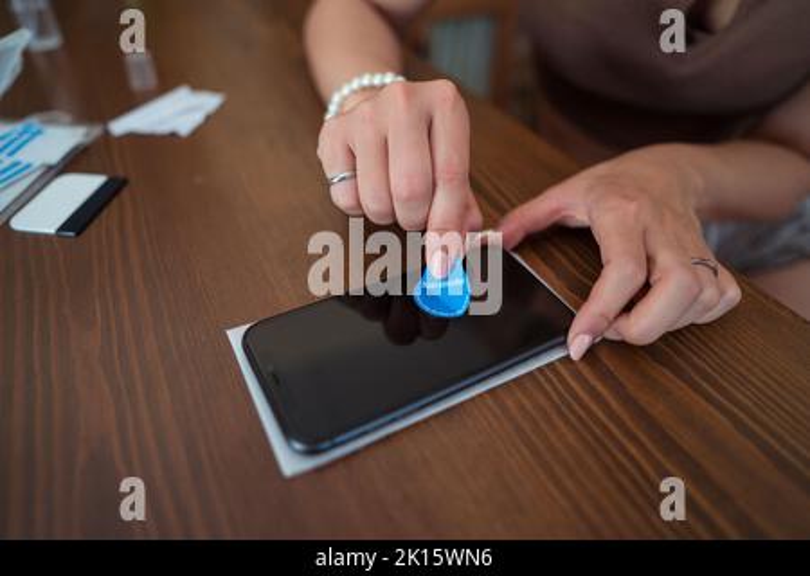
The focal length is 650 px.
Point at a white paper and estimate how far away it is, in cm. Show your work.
Position in the image: (170, 114)
Endpoints: (108, 130), (224, 98)
Span in the image = √((224 - 108)² + (130 - 98)²) = 120 px
True span ≈ 8.2 cm
Distance = focal length · true span / span in the image = 650 · 8.2 / 120 = 44.4 cm
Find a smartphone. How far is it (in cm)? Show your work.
Position in the image: (391, 357)
Endpoints: (261, 389), (571, 314)
Span in the image = √((571 - 261)² + (389 - 314)²) = 319 px
True span ≈ 13.1 cm
Distance = focal length · true span / span in the image = 650 · 13.1 / 319 = 26.7 cm
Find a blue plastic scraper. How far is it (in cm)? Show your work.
Position in the image: (443, 292)
Endpoints: (416, 303), (468, 283)
Span in the image = √((468 - 416)² + (303 - 283)²) = 56 px
True span ≈ 2.5 cm
Distance = focal length · true span / span in the image = 650 · 2.5 / 56 = 29.0 cm
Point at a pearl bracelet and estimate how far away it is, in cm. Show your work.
Position in the image: (359, 87)
Endpoints: (326, 107), (393, 72)
Span in the image = √((393 - 326)² + (107 - 72)²) = 76 px
True span ≈ 4.6 cm
Distance = focal length · true span / span in the image = 650 · 4.6 / 76 = 39.3 cm
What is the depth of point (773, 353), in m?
0.276
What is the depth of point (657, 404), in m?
0.257
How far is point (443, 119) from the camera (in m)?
0.295
